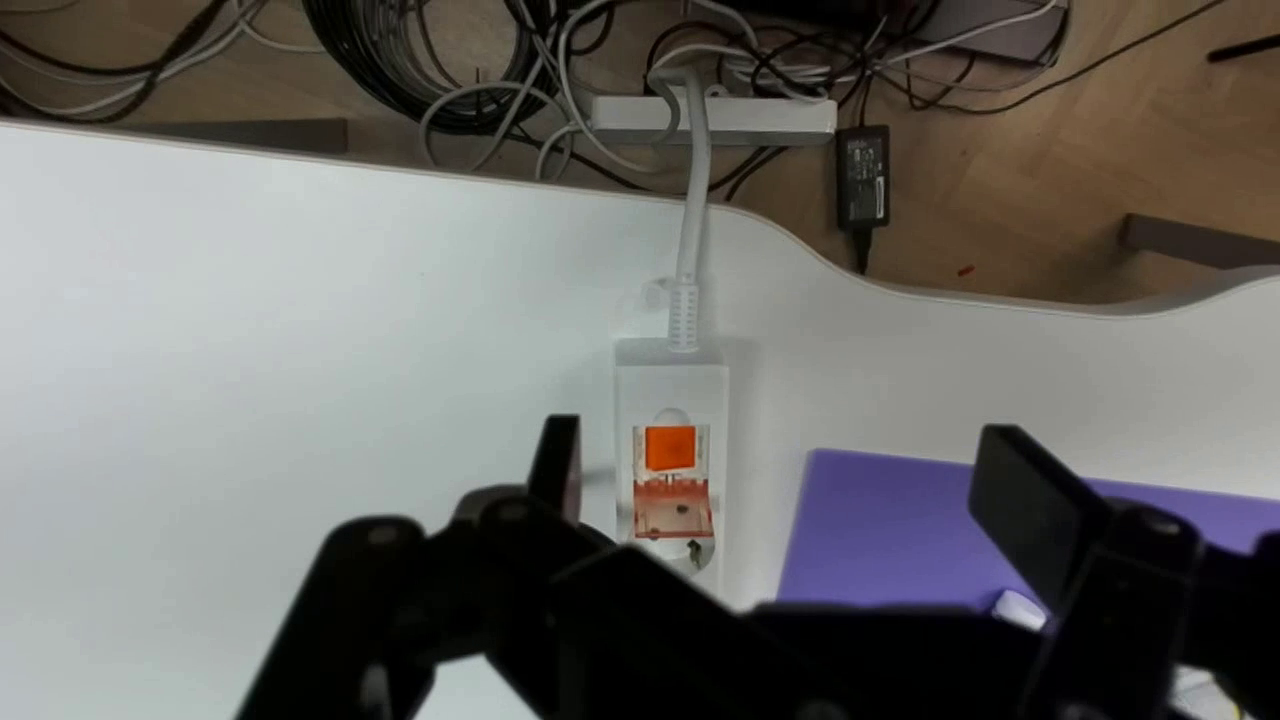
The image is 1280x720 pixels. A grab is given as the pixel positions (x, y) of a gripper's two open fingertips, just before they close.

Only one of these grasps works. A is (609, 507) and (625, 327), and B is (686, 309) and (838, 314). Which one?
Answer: A

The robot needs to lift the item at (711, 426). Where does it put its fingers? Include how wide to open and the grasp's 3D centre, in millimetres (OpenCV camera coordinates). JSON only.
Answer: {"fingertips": [[592, 386], [741, 383]], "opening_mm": 68, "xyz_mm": [10, 10, 336]}

